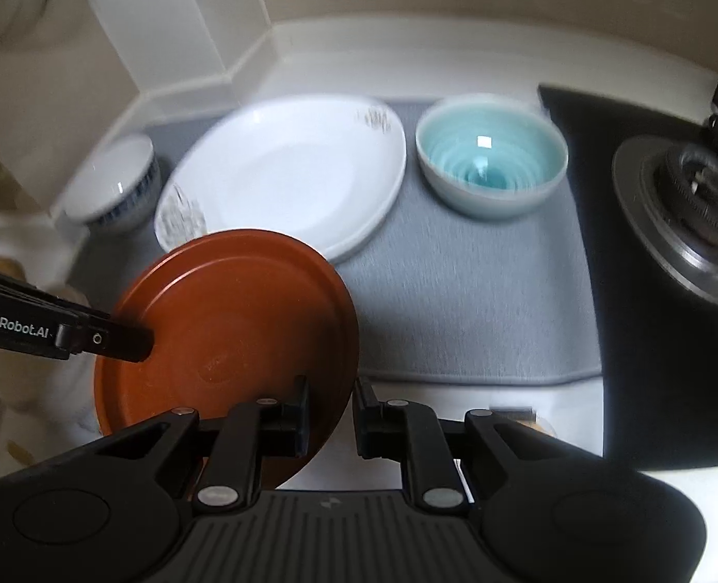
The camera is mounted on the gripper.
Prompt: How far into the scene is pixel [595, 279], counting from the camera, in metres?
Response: 0.246 m.

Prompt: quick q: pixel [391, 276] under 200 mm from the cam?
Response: No.

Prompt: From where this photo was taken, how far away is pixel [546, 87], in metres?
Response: 0.365 m.

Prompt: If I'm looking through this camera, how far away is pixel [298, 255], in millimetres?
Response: 174 mm.

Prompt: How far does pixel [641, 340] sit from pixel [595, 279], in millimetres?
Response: 58 mm.

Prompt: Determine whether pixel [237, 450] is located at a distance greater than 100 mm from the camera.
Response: No.

